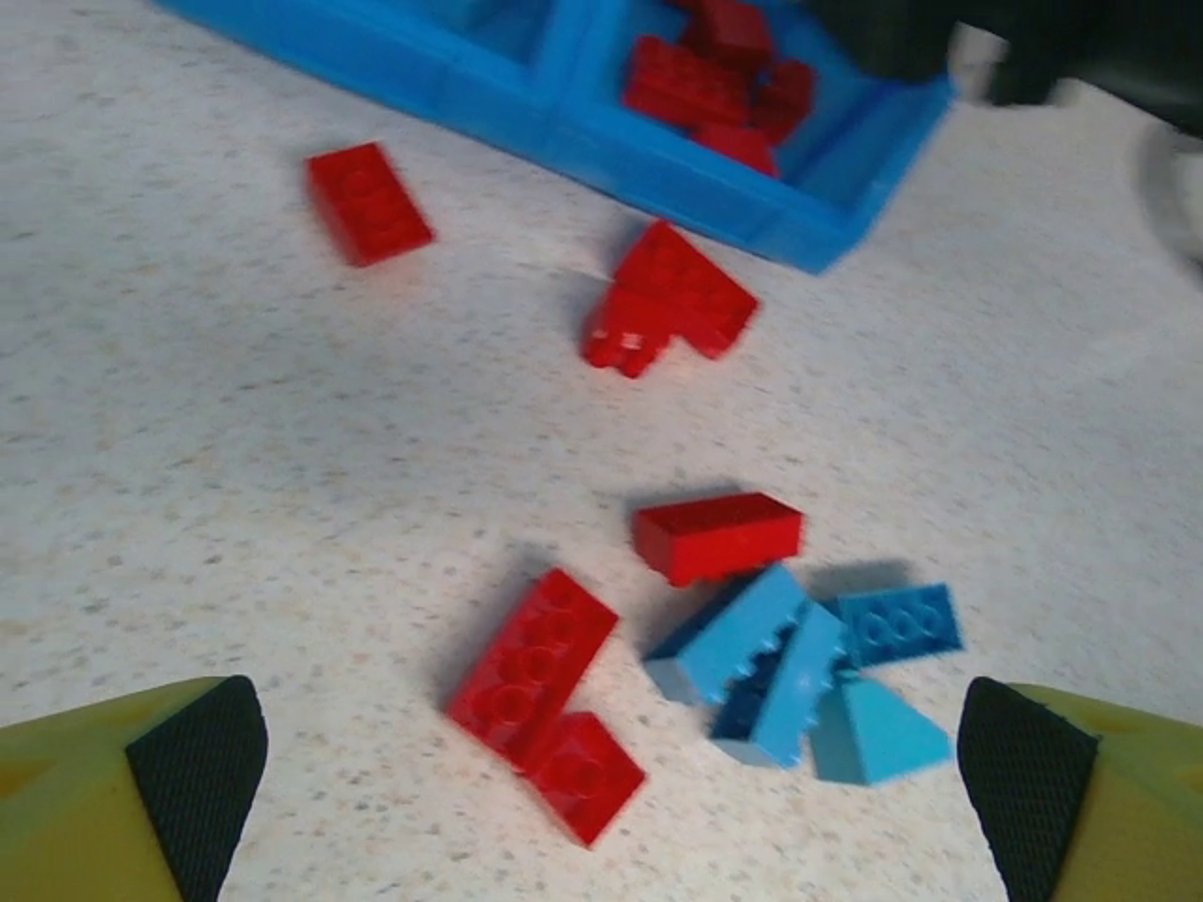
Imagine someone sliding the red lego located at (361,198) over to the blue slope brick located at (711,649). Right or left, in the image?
right

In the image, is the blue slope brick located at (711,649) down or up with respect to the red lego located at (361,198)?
down

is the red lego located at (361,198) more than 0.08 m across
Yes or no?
No

